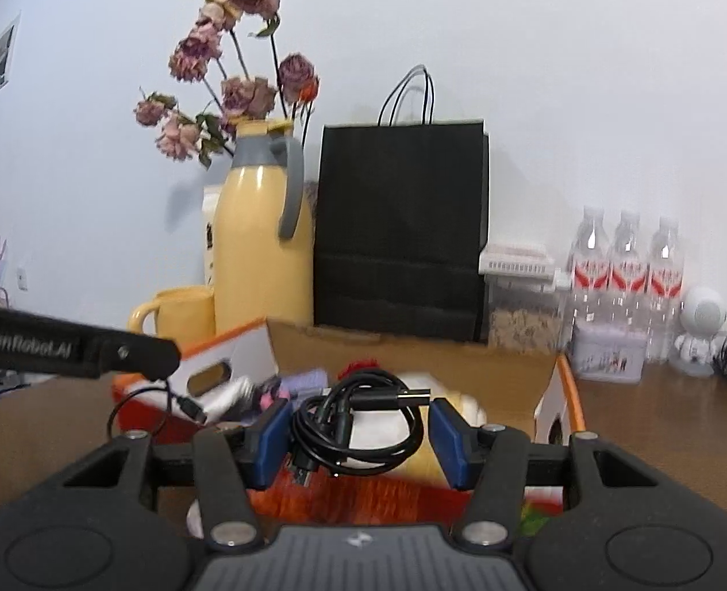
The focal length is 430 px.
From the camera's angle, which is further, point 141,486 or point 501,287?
point 501,287

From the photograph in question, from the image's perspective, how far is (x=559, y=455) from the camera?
0.087 metres

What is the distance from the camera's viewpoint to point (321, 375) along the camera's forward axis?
1.278 ft

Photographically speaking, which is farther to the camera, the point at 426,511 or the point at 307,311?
the point at 307,311

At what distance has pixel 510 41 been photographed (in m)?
0.579

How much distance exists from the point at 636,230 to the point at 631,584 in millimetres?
657

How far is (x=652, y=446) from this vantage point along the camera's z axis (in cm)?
32.6

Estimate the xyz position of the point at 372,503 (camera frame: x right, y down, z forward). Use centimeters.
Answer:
(0.5, 11.2, 21.1)

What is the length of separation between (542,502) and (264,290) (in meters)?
0.426

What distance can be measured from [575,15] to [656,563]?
0.759 metres

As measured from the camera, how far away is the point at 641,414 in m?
0.393

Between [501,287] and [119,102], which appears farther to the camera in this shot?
[119,102]

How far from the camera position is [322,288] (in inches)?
25.88

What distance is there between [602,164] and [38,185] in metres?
1.603

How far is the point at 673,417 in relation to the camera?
378 millimetres

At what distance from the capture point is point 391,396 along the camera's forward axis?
14.3 centimetres

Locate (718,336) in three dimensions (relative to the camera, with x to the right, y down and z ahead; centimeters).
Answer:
(56.0, 5.9, 49.9)

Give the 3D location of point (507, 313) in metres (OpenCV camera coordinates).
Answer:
(0.191, 0.023, 0.545)

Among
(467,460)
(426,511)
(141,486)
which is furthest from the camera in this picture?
(426,511)

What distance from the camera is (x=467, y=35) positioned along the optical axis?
602mm

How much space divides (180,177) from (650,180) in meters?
0.917

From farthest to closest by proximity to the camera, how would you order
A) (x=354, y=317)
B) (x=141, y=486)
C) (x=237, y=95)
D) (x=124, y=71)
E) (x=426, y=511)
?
(x=124, y=71)
(x=354, y=317)
(x=237, y=95)
(x=426, y=511)
(x=141, y=486)

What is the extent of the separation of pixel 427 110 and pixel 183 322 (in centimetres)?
50.1
